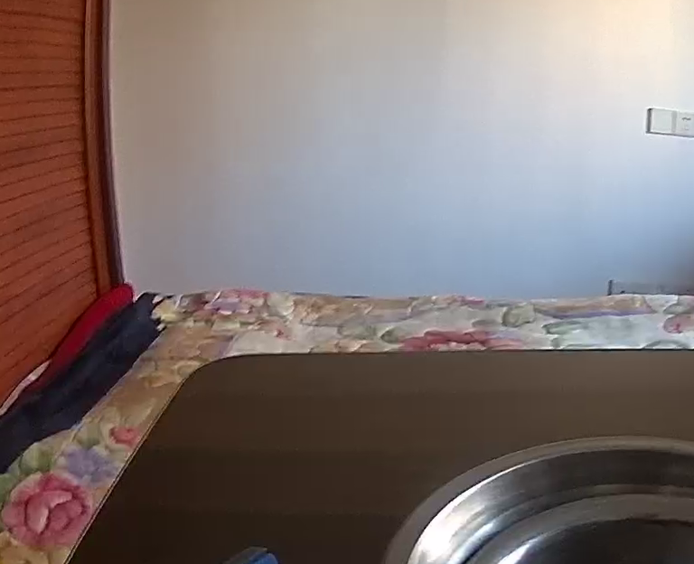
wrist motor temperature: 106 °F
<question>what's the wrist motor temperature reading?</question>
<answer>106 °f</answer>
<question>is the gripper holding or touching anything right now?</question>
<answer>no, i can't see it holding or touching anything.</answer>
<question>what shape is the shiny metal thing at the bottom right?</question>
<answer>it looks round, with a curved rim.</answer>
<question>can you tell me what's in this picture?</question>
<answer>a dark flat surface with a shiny metal bowl-like object on it sits in front of floral bedding, with a plain pale wall behind and reddish-brown slatted wood on the left.</answer>
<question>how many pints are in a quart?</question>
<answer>2 pints</answer>
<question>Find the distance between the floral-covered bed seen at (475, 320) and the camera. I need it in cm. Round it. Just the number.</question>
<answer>138</answer>
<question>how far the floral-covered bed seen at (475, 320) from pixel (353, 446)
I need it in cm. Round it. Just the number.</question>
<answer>101</answer>
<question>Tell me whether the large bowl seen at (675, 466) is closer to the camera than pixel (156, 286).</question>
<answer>yes</answer>
